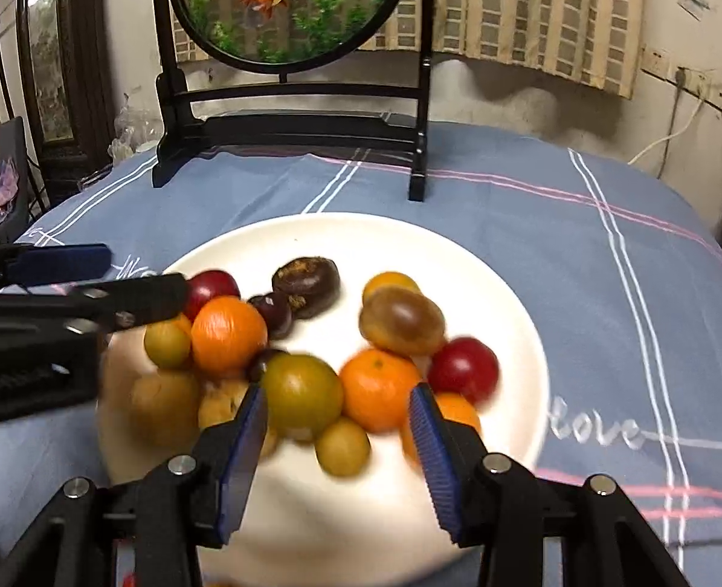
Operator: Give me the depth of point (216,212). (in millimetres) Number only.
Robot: 349
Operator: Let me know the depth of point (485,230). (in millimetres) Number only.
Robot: 328
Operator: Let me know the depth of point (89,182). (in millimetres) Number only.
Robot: 1071
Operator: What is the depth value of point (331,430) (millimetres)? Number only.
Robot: 162
